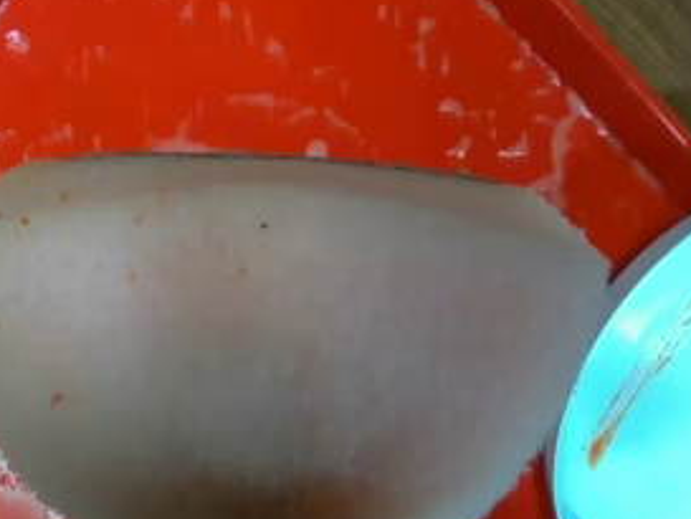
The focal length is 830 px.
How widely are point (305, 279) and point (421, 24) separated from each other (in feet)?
0.655

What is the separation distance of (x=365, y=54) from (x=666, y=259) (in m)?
0.129

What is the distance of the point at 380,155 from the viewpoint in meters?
0.263

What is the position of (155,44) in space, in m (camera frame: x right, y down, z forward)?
(-0.053, -0.060, 0.226)

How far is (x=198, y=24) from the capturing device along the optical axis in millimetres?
230

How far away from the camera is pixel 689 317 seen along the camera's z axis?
0.323m

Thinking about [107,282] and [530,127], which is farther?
[530,127]

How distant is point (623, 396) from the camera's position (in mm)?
324

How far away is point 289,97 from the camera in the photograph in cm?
24.6

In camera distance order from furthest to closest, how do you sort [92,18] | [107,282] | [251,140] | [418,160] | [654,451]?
[654,451] > [418,160] > [251,140] > [92,18] > [107,282]

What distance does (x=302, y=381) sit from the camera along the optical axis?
0.075 metres

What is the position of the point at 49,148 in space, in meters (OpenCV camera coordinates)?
(-0.082, -0.031, 0.221)

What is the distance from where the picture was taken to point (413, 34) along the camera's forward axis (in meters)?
0.258

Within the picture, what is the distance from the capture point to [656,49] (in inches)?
11.83

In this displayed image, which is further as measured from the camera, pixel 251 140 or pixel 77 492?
pixel 251 140

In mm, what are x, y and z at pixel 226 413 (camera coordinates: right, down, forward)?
(-11, 14, 74)

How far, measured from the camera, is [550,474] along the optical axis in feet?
1.030

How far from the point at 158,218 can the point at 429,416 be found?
32mm

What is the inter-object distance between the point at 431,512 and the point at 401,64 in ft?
0.648

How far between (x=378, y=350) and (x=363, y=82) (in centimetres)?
18.9

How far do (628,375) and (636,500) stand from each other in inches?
2.38

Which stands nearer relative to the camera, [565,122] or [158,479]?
[158,479]

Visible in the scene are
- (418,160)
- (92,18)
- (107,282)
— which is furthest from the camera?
(418,160)
